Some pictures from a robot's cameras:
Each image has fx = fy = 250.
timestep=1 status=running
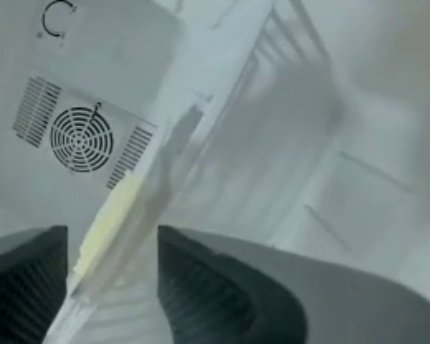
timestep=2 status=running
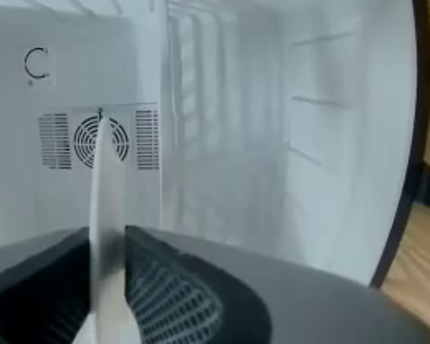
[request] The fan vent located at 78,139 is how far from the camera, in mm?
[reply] About 314 millimetres
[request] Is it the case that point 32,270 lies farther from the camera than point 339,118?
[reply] No
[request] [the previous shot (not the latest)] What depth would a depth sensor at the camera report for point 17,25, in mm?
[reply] About 184 millimetres
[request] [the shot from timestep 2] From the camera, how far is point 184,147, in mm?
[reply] About 359 millimetres
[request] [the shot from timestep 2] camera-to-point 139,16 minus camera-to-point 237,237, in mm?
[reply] About -173 millimetres
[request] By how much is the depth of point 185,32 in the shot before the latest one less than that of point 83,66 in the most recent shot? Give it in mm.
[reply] 43 millimetres
